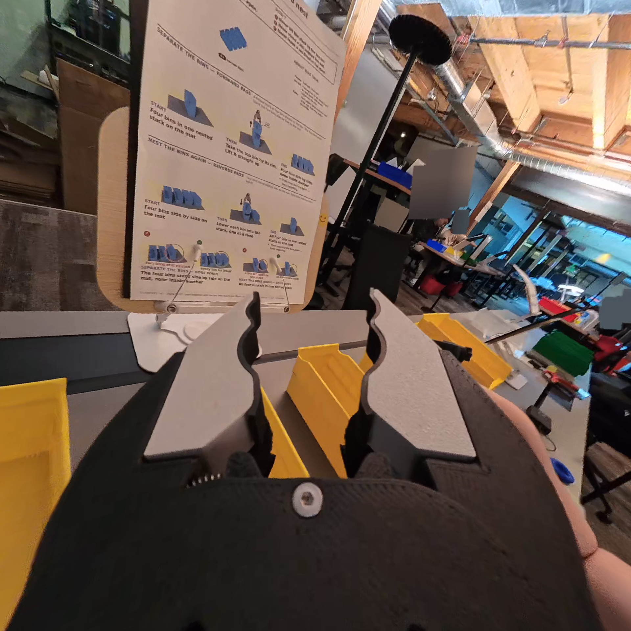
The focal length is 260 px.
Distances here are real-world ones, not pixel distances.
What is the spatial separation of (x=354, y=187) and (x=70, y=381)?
201.7 cm

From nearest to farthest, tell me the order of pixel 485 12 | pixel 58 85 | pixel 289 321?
pixel 289 321
pixel 58 85
pixel 485 12

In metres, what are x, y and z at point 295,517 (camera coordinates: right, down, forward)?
(-0.004, 0.037, 0.048)

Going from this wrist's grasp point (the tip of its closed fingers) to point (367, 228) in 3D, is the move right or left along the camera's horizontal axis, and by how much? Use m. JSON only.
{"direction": "right", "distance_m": 0.209}

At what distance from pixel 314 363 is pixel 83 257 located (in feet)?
6.416

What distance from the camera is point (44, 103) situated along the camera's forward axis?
12.260ft

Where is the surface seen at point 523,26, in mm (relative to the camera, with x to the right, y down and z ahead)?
(2500, -3478, 3189)

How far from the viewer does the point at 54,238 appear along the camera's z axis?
5.688 feet

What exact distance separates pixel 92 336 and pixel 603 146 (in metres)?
6.553

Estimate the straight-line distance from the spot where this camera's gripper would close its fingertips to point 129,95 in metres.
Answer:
0.314

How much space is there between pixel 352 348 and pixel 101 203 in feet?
2.002

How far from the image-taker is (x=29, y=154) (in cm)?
211.6

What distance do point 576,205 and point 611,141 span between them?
1.032 m

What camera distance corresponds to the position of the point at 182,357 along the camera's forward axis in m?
0.089

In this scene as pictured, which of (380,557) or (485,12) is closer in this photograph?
(380,557)

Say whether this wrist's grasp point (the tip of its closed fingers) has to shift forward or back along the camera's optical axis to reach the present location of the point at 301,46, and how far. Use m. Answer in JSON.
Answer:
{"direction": "forward", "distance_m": 0.231}

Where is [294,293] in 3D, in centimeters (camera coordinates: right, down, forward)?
(-3.9, -4.1, 49.9)

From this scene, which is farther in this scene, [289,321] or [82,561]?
[289,321]

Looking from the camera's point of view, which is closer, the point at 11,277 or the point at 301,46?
the point at 301,46

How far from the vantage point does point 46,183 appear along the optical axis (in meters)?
2.002

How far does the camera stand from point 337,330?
797 millimetres

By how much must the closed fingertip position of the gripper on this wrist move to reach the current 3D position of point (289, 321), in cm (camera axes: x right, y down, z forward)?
(-7.0, 3.2, 57.1)

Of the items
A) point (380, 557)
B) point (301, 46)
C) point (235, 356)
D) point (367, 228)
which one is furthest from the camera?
point (367, 228)

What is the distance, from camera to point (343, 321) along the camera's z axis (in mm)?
863

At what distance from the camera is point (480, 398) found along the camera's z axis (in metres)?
0.074

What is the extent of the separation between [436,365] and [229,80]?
1.387 ft

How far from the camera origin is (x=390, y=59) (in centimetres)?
414.1
